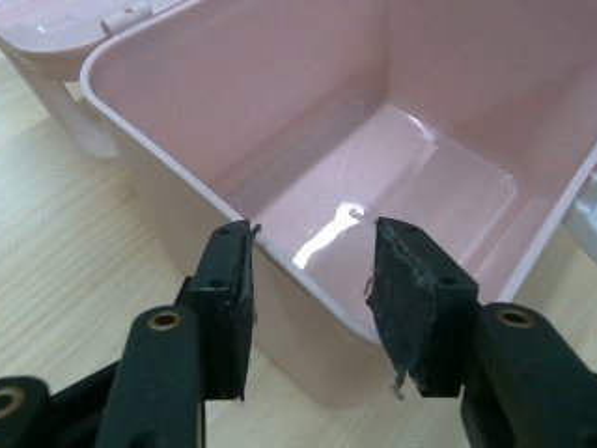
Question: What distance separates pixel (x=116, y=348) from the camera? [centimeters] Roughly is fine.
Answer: About 21cm from the camera.

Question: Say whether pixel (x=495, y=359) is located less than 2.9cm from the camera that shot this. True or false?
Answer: False

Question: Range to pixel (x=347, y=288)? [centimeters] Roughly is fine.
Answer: Close to 23cm.

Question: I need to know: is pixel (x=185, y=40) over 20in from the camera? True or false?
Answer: False

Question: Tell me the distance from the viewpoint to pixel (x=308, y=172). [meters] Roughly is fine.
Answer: The camera is 0.28m from pixel (x=308, y=172).

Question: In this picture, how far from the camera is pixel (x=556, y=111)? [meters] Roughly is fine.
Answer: Pixel (x=556, y=111) sits about 0.25m away.

